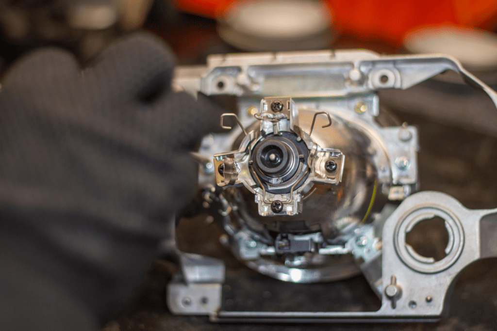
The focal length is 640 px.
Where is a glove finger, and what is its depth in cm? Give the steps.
Position in the image: (133, 68)
Edges: (85, 76), (173, 59)
Size in the image = √((173 - 85)² + (76 - 59)²) = 90 px
Real size ≈ 2.8 cm
Depth = focal length × real size / size in the image = 640 × 2.8 / 90 = 19.9 cm
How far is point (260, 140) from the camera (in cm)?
21.6
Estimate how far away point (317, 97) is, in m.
0.250
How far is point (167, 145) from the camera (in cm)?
19.8
